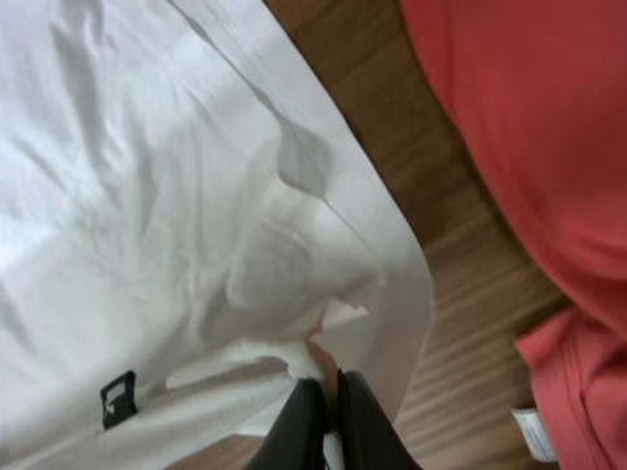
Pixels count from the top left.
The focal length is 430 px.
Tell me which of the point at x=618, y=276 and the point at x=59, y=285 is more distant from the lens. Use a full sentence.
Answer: In this photo, of the point at x=618, y=276 and the point at x=59, y=285, the more distant one is the point at x=59, y=285.
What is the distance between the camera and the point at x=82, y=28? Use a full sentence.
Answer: In camera coordinates, the point at x=82, y=28 has a depth of 23 cm.
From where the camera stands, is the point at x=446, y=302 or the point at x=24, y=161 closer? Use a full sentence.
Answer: Between the point at x=446, y=302 and the point at x=24, y=161, the one more in the foreground is the point at x=446, y=302.
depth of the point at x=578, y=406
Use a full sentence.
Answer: From where the picture was taken, the point at x=578, y=406 is about 20 cm away.
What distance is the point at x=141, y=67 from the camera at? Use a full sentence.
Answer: The camera is separated from the point at x=141, y=67 by 23 cm.
